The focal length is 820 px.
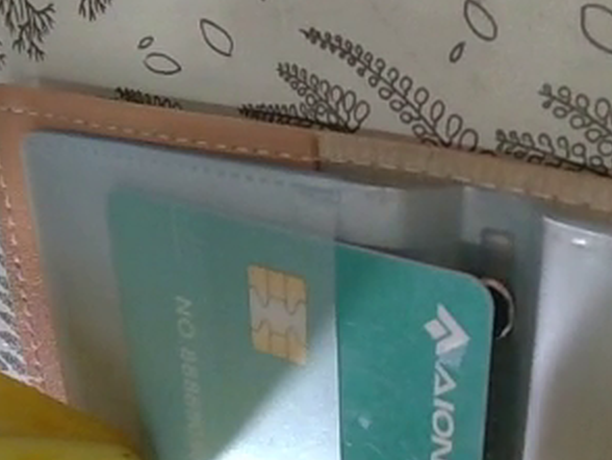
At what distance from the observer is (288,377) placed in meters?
0.095

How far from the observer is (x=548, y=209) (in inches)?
3.03

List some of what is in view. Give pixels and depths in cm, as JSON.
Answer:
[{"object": "teal credit card", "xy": [406, 409], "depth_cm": 8.6}]

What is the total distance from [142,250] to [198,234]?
1.1 cm

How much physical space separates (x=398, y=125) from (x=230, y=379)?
0.038 m

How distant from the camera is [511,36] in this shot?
78mm

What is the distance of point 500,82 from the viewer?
8.0cm

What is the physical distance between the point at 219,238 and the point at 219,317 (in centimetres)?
1.0

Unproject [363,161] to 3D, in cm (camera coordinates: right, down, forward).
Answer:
(0.7, -0.8, 9.2)

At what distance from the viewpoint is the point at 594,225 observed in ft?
0.241

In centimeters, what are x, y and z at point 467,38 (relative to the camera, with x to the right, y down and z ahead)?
(1.6, -1.9, 8.1)

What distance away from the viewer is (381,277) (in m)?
0.083

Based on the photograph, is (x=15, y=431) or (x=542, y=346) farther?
(x=15, y=431)

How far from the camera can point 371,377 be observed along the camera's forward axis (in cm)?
8.7

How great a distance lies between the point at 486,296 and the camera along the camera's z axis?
0.250 ft

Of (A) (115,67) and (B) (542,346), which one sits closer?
(B) (542,346)

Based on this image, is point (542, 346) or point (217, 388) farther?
point (217, 388)
